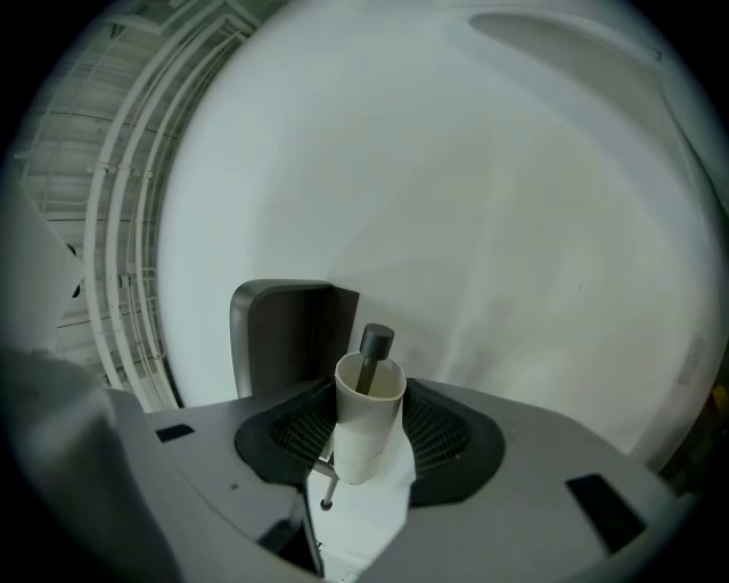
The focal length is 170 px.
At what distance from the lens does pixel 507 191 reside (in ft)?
0.36

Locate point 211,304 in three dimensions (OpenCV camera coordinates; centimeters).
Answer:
(-30.2, 2.3, 26.4)

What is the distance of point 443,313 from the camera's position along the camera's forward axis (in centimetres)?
14.2

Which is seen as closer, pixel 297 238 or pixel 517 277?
pixel 517 277

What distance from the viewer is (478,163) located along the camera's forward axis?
4.51 inches

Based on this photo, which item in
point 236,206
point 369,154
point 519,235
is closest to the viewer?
point 519,235

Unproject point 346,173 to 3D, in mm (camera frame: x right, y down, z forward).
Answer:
(-21, -122, 155)

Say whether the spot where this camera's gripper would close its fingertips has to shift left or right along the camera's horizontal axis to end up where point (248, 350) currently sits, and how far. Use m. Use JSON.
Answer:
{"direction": "left", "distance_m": 0.068}

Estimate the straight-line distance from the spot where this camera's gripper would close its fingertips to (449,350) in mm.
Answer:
89

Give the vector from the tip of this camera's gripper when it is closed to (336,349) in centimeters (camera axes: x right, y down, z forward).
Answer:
(-2.6, 0.7, 7.0)

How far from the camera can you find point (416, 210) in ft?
0.45

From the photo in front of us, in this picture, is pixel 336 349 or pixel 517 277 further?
pixel 336 349

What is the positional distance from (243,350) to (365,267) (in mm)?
119

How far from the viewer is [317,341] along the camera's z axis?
18.3 centimetres

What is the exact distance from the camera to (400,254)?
148 mm

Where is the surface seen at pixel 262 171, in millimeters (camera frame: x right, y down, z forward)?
(-150, -173, 192)

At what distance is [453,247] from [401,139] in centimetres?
11.8

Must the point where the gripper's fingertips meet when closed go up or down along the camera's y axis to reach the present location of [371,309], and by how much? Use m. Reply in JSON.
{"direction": "up", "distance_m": 0.037}

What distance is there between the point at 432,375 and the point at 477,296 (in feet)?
0.28

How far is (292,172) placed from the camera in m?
0.18

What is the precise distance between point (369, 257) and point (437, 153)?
0.388 feet

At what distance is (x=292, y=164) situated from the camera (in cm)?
17.5

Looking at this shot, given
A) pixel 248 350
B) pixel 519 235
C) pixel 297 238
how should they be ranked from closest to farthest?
pixel 248 350 → pixel 519 235 → pixel 297 238

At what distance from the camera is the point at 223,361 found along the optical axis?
10.76 inches

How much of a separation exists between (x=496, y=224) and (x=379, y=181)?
0.364ft

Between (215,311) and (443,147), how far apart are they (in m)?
0.42

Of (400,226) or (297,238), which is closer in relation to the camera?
(400,226)
